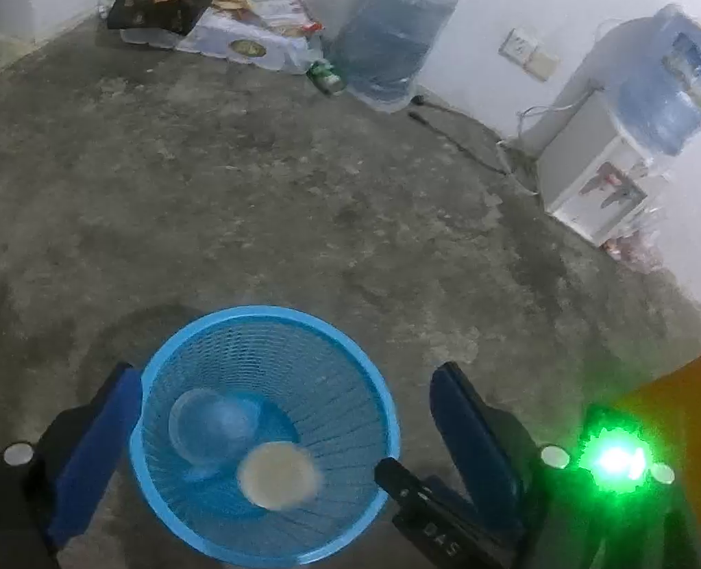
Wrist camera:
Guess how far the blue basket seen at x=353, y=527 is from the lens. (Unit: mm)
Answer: 341 mm
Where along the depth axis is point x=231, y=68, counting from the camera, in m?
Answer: 0.933 m
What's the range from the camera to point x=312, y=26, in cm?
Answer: 99.4 cm
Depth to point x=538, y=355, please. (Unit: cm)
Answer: 85.1 cm
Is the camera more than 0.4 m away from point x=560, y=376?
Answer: Yep
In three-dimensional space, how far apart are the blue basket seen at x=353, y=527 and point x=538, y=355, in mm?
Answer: 655 mm
